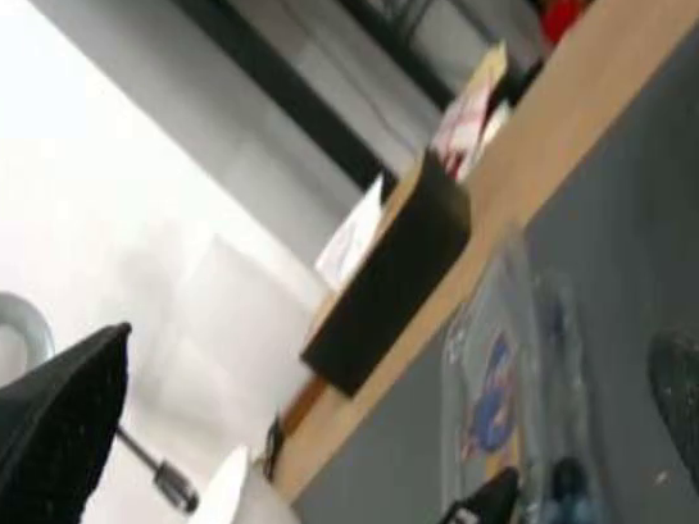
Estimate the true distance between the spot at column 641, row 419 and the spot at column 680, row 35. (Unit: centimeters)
28.4 cm.
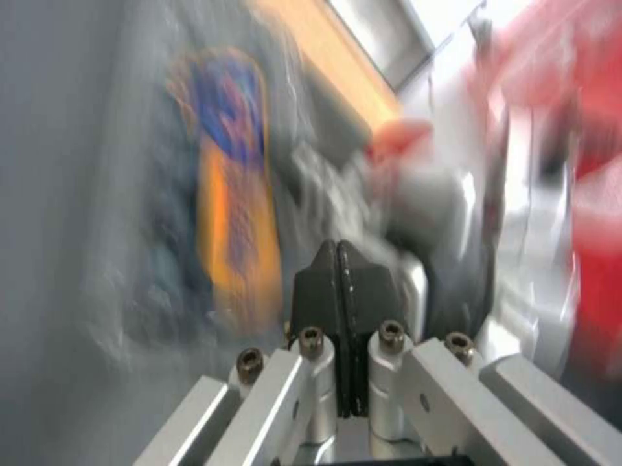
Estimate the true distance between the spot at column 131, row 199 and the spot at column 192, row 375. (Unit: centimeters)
8.2 cm.
